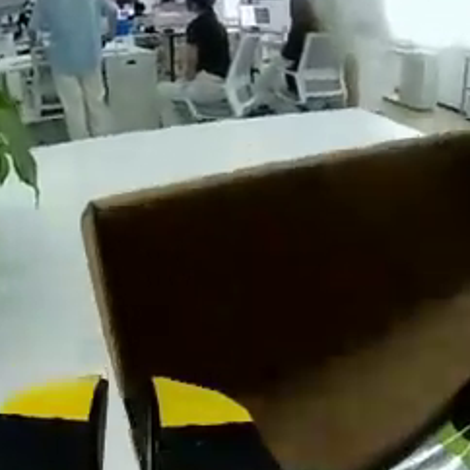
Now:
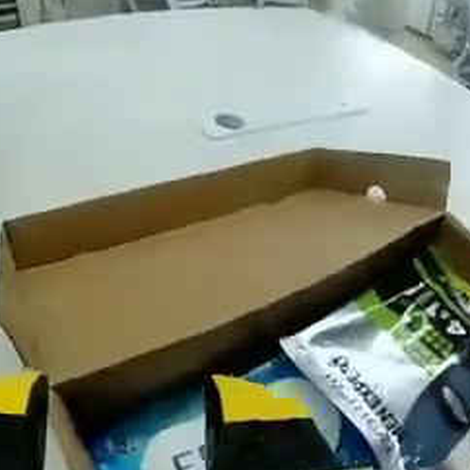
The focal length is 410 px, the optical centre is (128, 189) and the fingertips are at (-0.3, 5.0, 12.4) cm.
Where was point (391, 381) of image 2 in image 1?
out of view
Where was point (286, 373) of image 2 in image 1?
out of view
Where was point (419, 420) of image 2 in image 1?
out of view
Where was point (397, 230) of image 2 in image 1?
out of view
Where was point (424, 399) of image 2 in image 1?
out of view
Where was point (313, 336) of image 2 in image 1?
out of view
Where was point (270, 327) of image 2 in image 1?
out of view
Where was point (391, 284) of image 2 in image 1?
[465, 413]
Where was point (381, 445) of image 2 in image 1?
out of view
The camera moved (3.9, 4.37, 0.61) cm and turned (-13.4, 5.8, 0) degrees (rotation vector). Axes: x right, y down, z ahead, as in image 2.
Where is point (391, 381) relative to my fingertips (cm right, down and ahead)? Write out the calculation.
In image 1: out of view, so can't triangulate
Depth by eye ≈ 17.0 cm
Right of the camera ≈ 14.2 cm
Down from the camera ≈ 10.4 cm
Offset = (right, down, depth) − fingertips = (14.2, 10.4, 17.0) − (-0.3, 5.0, 12.4) = (14.5, 5.4, 4.6) cm
If I closed now, would that point be between the fingertips? no
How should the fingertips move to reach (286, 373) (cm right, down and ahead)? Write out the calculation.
In image 1: out of view, so can't triangulate
Depth by eye ≈ 20.1 cm
Right of the camera ≈ 8.9 cm
Down from the camera ≈ 10.3 cm
Offset = (right, down, depth) − fingertips = (8.9, 10.3, 20.1) − (-0.3, 5.0, 12.4) = (9.2, 5.3, 7.7) cm
If I closed now, would that point be between the fingertips? no
